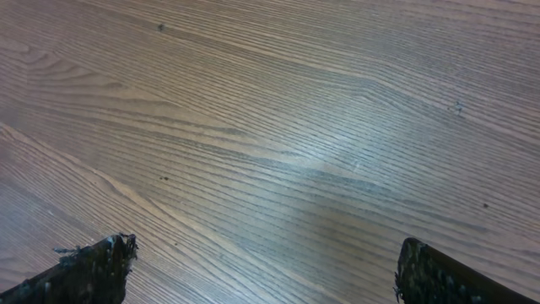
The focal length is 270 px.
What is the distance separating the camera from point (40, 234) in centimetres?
37.7

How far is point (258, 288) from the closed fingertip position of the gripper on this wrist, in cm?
23.5

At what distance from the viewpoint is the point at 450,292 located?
0.234ft

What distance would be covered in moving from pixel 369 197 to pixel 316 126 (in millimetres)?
92

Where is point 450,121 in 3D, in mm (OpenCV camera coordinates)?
(181, -29, 270)

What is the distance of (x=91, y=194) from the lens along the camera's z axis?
363 mm

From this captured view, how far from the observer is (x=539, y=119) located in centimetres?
25.2

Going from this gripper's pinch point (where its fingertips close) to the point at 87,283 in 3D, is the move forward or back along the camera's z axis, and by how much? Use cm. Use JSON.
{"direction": "back", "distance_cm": 2.2}

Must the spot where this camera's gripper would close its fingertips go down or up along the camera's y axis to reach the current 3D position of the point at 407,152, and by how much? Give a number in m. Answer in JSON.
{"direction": "up", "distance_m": 0.033}

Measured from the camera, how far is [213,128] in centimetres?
32.9

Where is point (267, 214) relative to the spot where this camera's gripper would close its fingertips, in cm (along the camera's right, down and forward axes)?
(0.0, 3.6, 21.0)

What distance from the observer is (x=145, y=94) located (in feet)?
1.171

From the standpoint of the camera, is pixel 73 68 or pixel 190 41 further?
pixel 73 68

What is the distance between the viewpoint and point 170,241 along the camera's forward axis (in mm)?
329

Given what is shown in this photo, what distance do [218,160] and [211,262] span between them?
11.8 cm

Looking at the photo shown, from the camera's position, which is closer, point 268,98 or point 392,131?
point 392,131

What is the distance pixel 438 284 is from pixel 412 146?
0.743 feet

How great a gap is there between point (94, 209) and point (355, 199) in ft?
1.086

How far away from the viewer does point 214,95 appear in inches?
13.10

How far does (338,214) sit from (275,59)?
0.613ft

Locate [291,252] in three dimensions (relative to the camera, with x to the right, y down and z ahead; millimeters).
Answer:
(26, 109, 294)

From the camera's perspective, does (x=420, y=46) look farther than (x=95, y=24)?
No

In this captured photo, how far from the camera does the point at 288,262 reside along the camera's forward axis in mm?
294

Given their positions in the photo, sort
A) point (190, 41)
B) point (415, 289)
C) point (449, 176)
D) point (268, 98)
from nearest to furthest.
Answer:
point (415, 289)
point (449, 176)
point (268, 98)
point (190, 41)

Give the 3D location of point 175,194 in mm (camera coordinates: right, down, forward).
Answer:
(-112, 54, 333)

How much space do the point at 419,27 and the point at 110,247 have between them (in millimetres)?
329

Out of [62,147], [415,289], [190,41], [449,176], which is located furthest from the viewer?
[62,147]
